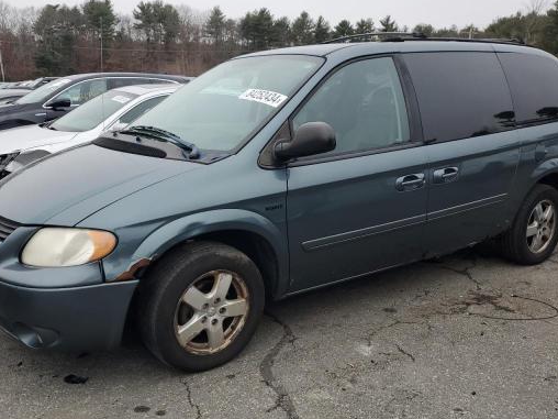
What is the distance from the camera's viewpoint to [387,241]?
147 inches

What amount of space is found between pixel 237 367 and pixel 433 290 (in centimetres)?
188

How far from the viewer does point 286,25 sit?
205 ft

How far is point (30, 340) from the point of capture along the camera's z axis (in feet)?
9.09

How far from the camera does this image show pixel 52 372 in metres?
3.09

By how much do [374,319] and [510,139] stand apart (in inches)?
69.0

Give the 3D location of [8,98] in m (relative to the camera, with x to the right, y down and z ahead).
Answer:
(-5.50, -2.25, 11.51)

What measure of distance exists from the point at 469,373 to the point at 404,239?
99 cm

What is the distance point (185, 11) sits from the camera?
233ft

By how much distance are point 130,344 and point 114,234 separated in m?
1.01

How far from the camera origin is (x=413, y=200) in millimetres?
3776

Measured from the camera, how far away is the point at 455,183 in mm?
3996

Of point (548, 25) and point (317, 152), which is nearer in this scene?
point (317, 152)

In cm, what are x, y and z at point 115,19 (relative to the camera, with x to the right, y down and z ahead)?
(-1955, -2277, 6840)

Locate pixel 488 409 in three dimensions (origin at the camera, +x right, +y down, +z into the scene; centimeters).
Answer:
(102, 98, 281)

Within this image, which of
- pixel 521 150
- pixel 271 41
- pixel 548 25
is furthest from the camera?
pixel 271 41

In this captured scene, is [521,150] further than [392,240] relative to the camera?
Yes

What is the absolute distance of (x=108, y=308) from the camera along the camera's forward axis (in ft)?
8.97

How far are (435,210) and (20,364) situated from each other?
2.77 meters

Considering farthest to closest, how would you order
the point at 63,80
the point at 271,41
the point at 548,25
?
the point at 271,41
the point at 548,25
the point at 63,80

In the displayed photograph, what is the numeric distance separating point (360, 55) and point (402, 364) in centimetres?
193

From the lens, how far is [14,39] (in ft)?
225

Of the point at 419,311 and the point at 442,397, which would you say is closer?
the point at 442,397
